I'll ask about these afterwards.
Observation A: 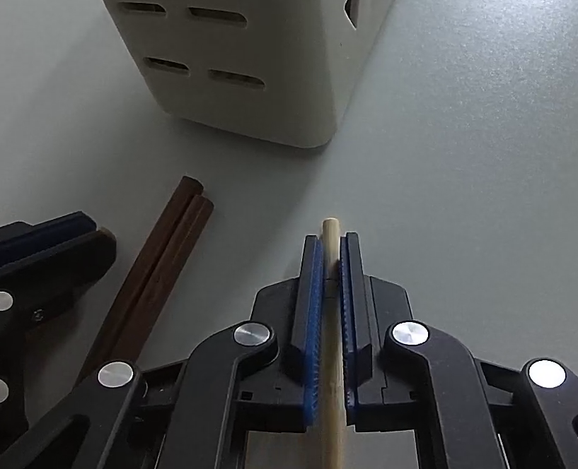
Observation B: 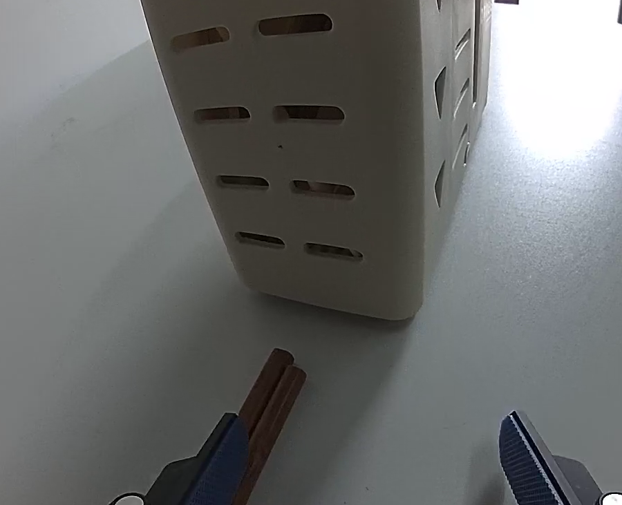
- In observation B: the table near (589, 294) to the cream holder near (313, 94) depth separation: 4.2 cm
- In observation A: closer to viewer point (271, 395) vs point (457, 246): point (271, 395)
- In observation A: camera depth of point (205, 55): 11.7 cm
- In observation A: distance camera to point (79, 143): 17.1 cm
